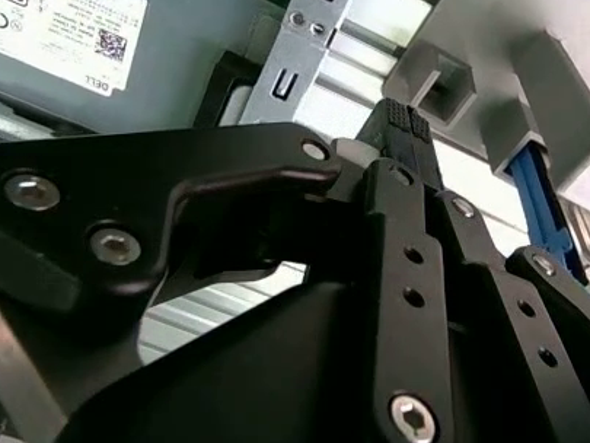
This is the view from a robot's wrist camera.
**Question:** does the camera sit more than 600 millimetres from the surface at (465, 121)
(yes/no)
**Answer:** no

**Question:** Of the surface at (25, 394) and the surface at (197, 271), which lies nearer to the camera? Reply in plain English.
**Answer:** Of the two, the surface at (25, 394) and the surface at (197, 271), the one nearest the camera is the surface at (25, 394).

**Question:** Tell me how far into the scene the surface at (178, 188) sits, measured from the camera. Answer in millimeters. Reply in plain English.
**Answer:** The camera's distance to the surface at (178, 188) comes out to 89 millimetres.

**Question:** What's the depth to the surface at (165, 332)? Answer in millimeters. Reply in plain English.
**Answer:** The camera sees the surface at (165, 332) at a depth of 542 millimetres.

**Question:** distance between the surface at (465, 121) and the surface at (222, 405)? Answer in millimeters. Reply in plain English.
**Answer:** The Euclidean distance from the surface at (465, 121) to the surface at (222, 405) measures 336 millimetres.

